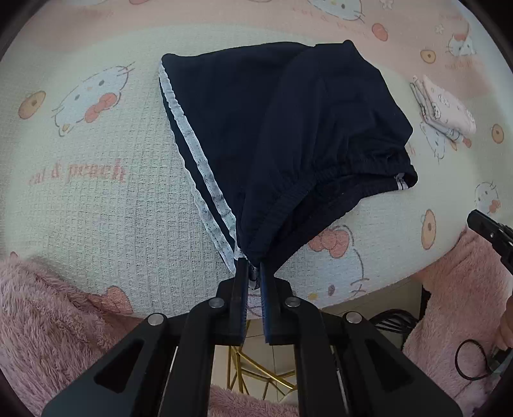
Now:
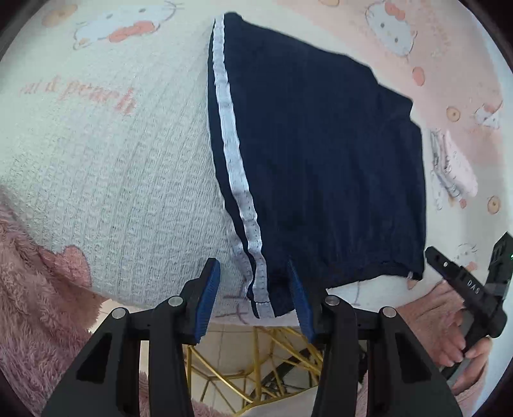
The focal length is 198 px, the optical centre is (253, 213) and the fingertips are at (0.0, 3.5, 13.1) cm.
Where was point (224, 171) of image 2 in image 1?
[203, 183]
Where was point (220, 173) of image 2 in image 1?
[200, 185]
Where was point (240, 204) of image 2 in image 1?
[217, 205]
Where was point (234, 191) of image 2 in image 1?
[212, 196]
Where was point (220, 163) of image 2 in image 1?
[198, 178]
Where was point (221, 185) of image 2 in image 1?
[203, 194]
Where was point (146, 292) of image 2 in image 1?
[173, 306]
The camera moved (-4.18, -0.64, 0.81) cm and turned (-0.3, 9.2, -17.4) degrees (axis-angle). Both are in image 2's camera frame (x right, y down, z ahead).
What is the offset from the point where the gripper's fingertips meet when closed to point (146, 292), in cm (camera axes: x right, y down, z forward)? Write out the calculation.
Match in image 1: (173, 306)
Lens distortion: too large to triangulate
Depth ≈ 11.5 cm
Right of the camera ≈ -7.4 cm
Down from the camera ≈ 5.5 cm
From the fingertips = (right, down, depth) − fingertips = (-7.4, 5.5, 11.5) − (0.0, 3.5, 13.1) = (-7.4, 2.0, -1.6) cm
Would closing now pinch that exact spot? no
